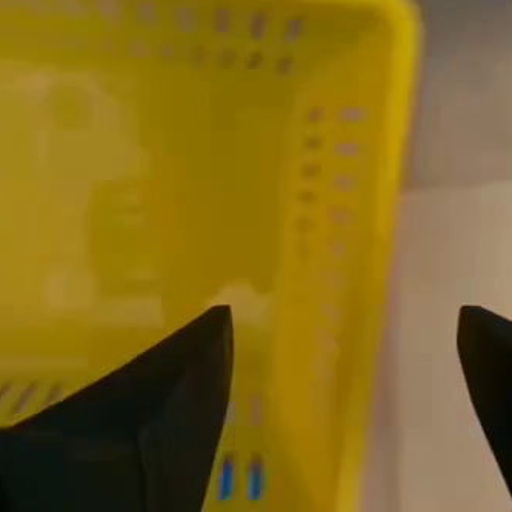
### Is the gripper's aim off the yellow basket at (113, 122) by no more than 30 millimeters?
nope

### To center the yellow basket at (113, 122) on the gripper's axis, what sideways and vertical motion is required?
left: 6.3 centimeters; up: 3.8 centimeters

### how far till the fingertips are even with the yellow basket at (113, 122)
about 4.2 centimeters

